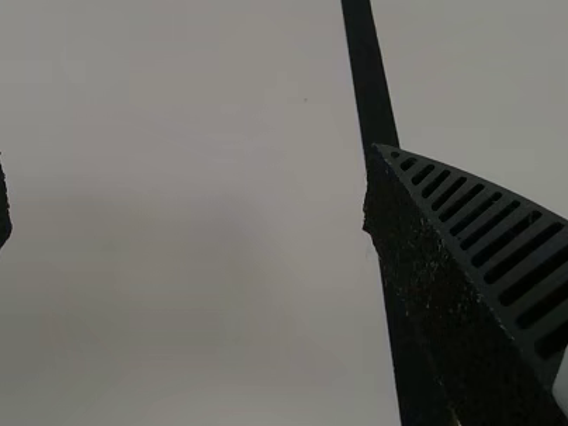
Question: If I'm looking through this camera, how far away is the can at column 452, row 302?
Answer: I can't tell, because I don't see any can.

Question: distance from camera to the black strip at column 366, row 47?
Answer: roughly 44.0 centimetres

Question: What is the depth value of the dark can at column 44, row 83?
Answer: I'd need a view that shows the dark can, and this one doesn't.

